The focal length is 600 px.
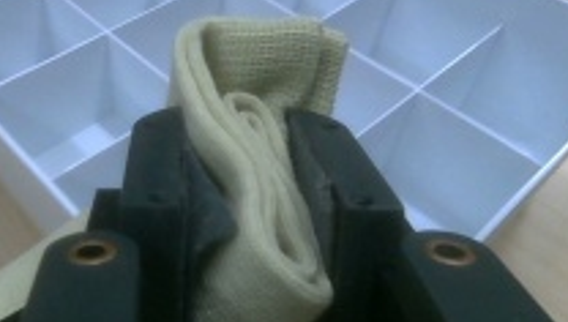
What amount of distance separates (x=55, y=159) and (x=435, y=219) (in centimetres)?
18.5

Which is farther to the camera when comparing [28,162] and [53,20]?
[53,20]

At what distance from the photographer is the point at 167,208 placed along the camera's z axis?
7.3 cm

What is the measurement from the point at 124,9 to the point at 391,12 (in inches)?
6.15

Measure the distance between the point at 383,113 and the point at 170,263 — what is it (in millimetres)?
223

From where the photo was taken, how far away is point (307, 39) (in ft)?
0.356

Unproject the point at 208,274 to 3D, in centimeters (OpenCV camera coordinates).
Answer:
(-1.0, 1.5, 8.0)

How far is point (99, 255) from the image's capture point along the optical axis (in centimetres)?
6.8

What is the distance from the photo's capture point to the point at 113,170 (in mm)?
240

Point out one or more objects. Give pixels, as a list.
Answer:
- folded pale green cloth [255,159]

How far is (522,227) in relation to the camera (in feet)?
0.997

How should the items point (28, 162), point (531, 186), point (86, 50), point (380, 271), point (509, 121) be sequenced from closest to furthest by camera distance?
point (380, 271) → point (28, 162) → point (531, 186) → point (86, 50) → point (509, 121)

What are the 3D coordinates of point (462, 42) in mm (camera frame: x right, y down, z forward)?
(91, -62, 326)

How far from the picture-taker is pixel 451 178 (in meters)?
0.278

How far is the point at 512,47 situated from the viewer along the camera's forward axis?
310mm

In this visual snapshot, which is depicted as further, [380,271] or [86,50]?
[86,50]

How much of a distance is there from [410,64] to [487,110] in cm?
4.8

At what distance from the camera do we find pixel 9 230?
0.862 ft
